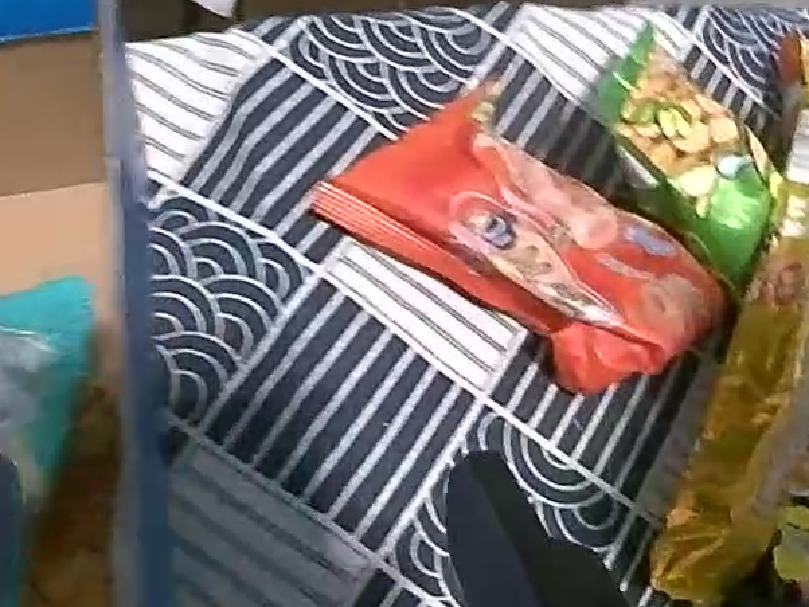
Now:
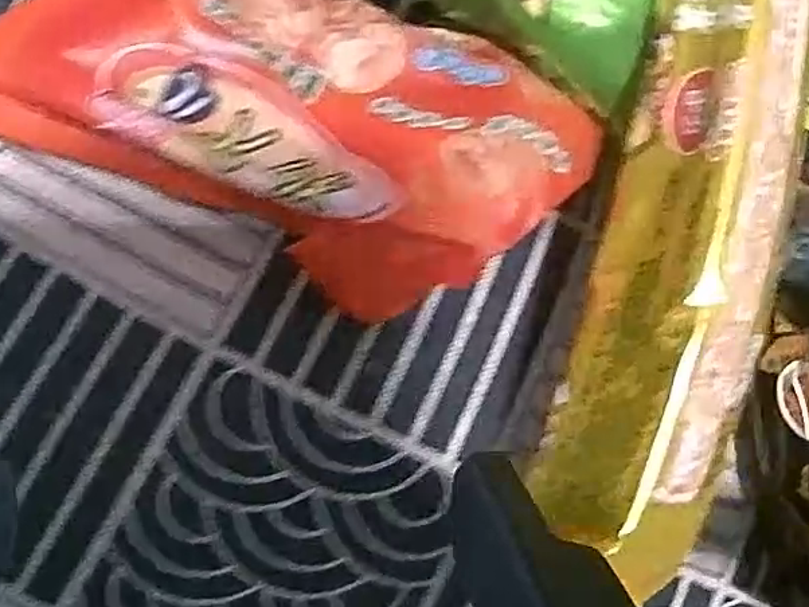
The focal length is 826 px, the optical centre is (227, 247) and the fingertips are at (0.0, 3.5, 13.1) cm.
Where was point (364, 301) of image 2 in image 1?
[588, 379]
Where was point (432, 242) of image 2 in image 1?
[640, 345]
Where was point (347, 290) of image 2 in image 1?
[578, 370]
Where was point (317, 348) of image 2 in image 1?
[545, 407]
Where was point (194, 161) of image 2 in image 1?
[510, 274]
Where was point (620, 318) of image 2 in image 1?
[729, 411]
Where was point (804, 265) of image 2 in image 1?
out of view
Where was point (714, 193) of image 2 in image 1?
[792, 339]
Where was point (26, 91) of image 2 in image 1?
[398, 209]
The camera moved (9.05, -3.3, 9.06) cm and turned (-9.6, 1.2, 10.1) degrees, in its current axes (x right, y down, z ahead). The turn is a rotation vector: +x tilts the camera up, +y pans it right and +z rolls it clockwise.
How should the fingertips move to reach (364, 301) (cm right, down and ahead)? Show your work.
Same point in image 1: (588, 379)
Lens distortion: too large to triangulate
Depth ~ 17.4 cm
Right of the camera = (x - centre x) * depth / focal length = (364 - 227) * 17.4 / 826 = 2.9 cm
Down from the camera = (y - centre y) * depth / focal length = (301 - 247) * 17.4 / 826 = 1.1 cm
Offset = (right, down, depth) - fingertips = (2.9, 1.1, 17.4) - (0.0, 3.5, 13.1) = (2.9, -2.4, 4.3) cm
Between the fingers? no
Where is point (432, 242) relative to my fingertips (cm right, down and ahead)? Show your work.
Same point in image 1: (640, 345)
Lens distortion: too large to triangulate
Depth ~ 16.2 cm
Right of the camera = (x - centre x) * depth / focal length = (432 - 227) * 16.2 / 826 = 4.0 cm
Down from the camera = (y - centre y) * depth / focal length = (242 - 247) * 16.2 / 826 = -0.1 cm
Offset = (right, down, depth) - fingertips = (4.0, -0.1, 16.2) - (0.0, 3.5, 13.1) = (4.0, -3.6, 3.1) cm
Between the fingers? no
